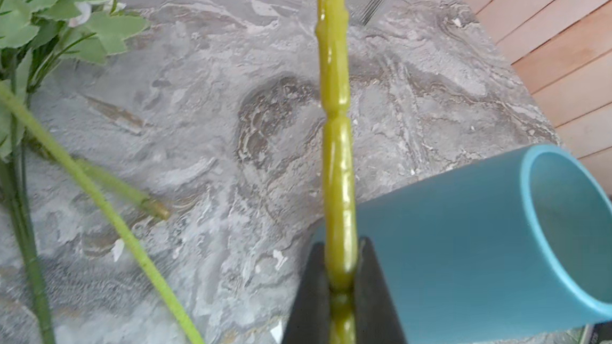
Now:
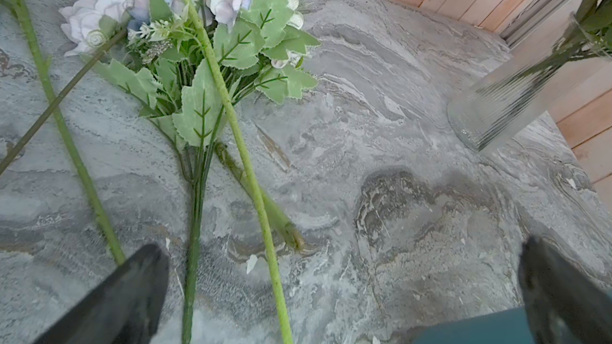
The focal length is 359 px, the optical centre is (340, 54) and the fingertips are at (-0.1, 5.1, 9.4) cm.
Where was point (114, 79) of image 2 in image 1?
out of view
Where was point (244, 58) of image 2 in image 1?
[15, 33]
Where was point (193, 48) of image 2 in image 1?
out of view
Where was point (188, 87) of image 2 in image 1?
out of view
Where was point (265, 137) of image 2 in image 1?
[102, 105]
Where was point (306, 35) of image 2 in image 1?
out of view
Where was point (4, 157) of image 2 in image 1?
out of view
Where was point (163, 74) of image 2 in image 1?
out of view
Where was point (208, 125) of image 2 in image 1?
[0, 130]
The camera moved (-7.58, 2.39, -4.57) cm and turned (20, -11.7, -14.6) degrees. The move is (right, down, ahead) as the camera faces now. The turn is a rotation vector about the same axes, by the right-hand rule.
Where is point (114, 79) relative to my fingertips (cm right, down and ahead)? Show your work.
Match in image 1: out of view, so can't triangulate
Depth: about 28.6 cm
Right of the camera: about -18.0 cm
Down from the camera: about 1.8 cm
Offset = (right, down, depth) - fingertips = (-18.0, 1.8, 28.6) - (-0.1, 5.1, 9.4) = (-17.9, -3.3, 19.2) cm
Would closing now pinch that exact spot? no
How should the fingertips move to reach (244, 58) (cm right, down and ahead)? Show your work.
Match in image 1: (15, 33)
Lens distortion: small
Corrected for the turn = (15, 33) rotated by (-20, 11.7, 14.6) degrees = (126, 91)
Shift in x = 126 - 244 = -118 px
Pixels from centre = 126 - 340 = -214 px
Depth = (focal length * move right - pixels from centre * move ahead) / shift = (359 * (-7.58) - (-214) * (-4.57)) / (-118) = (-2721.22 - 977.98) / (-118) = -3699.2 / (-118) = 31.3 cm
Right of the camera = (x - centre x) * depth / focal length = (244 - 340) * 31.3 / 359 = -8.4 cm
Down from the camera = (y - centre y) * depth / focal length = (58 - 54) * 31.3 / 359 = 0.3 cm
Offset = (right, down, depth) - fingertips = (-8.4, 0.3, 31.3) - (-0.1, 5.1, 9.4) = (-8.3, -4.8, 21.9) cm
Would closing now pinch that exact spot? no
